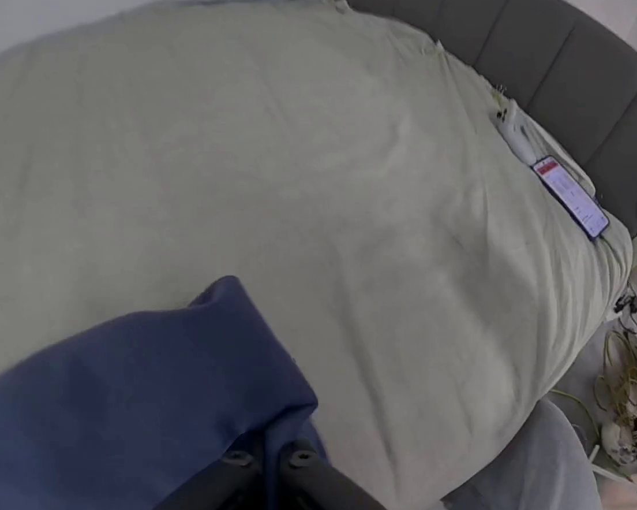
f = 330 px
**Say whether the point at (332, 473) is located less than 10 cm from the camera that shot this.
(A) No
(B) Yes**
(B) Yes

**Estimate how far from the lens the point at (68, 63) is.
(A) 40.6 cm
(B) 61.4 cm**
(A) 40.6 cm

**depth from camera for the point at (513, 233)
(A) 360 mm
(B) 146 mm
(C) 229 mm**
(A) 360 mm

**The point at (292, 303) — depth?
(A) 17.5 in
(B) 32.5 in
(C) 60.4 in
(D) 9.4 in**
(D) 9.4 in

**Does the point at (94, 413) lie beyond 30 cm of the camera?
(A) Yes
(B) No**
(B) No

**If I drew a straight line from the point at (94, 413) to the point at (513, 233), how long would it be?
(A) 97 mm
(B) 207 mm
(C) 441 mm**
(C) 441 mm

